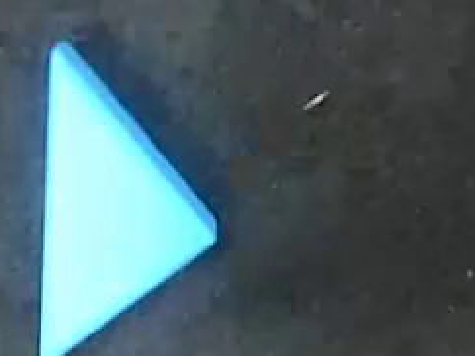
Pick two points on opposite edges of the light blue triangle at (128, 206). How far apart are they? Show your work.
True span: about 2.3 cm
Endpoints: (44, 204), (208, 208)
Span in pixels = sqrt((208 - 44)^2 + (208 - 204)^2) = 164 px
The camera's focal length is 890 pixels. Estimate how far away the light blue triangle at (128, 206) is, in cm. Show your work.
Distance from the camera = focal length * true span / span in pixels = 890 * 2.3 / 164 = 12.5 cm
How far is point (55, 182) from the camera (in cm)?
12.5
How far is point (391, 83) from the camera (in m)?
0.121
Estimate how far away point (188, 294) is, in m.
0.135
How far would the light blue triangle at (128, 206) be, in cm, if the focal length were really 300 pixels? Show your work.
Distance from the camera = focal length * true span / span in pixels = 300 * 2.3 / 164 = 4.2 cm
